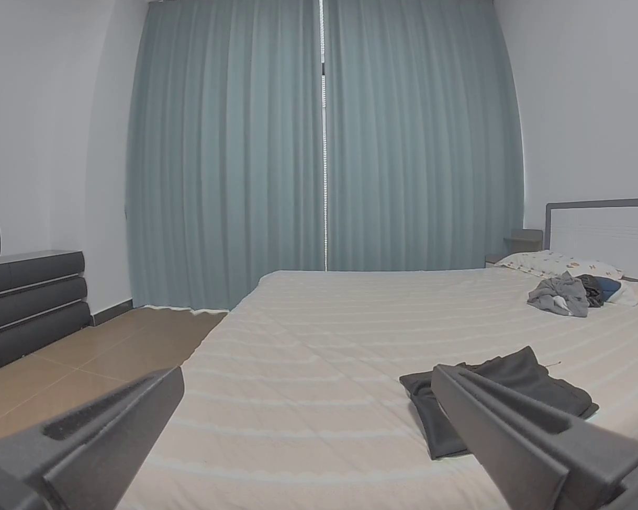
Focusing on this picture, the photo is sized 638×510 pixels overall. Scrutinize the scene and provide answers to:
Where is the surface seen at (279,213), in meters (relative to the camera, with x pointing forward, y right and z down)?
(1.936, -0.287, -0.297)

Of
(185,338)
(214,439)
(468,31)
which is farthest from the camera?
(468,31)

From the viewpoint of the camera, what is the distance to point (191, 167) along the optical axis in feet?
6.20

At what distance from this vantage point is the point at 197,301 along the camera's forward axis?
2.02 m

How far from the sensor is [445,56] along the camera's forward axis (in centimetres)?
179.0

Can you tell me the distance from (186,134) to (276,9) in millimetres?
1312

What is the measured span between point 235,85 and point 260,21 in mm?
630

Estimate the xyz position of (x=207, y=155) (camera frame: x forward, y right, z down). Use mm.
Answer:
(1878, -841, -749)

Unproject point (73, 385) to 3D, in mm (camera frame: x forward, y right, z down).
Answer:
(873, -1087, 604)

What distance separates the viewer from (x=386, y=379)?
504mm

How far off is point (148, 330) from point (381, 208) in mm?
1849

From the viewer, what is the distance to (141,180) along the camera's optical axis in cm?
189.6

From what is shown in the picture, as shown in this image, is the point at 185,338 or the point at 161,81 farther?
the point at 161,81

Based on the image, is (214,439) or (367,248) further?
(367,248)

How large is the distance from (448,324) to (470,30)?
2.56 meters

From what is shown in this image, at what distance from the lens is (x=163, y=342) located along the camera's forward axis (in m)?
1.47

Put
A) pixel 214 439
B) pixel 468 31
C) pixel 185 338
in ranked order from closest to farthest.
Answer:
pixel 214 439, pixel 185 338, pixel 468 31

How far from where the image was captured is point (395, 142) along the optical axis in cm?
188.2

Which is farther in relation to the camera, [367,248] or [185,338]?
[367,248]

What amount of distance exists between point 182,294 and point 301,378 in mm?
1837

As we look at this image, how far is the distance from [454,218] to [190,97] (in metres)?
2.29

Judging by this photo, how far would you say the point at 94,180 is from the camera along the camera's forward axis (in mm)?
1551

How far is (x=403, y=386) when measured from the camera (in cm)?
47.6
